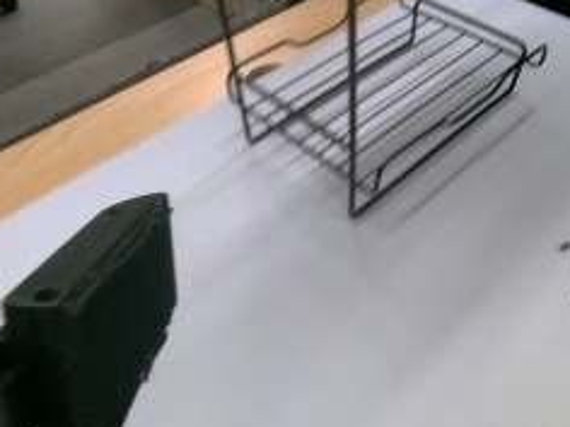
**Question:** how far away is the point at x=160, y=39 from the point at x=107, y=3
In m, please. Round it.
**Answer:** 0.33 metres

**Question:** Depth order question: does the point at x=249, y=213 come after the point at x=107, y=3 going away from the camera?
**Answer:** no

**Question:** Which of the point at x=6, y=92 and the point at x=88, y=121 is at the front, depth-wise?
**Answer:** the point at x=88, y=121

**Question:** How far apart are the point at x=336, y=71 and the point at x=249, y=213 in real space, point to point? In m, please. Round it.
**Answer:** 0.17 metres

**Question:** Depth check: is the point at x=336, y=71 in front of the point at x=160, y=39 from the camera's point of view?
**Answer:** yes

**Question:** How far would I have to move to get from the point at x=88, y=121 to the point at x=6, y=92 in a straight line? In m, please. Round it.
**Answer:** 1.25 metres

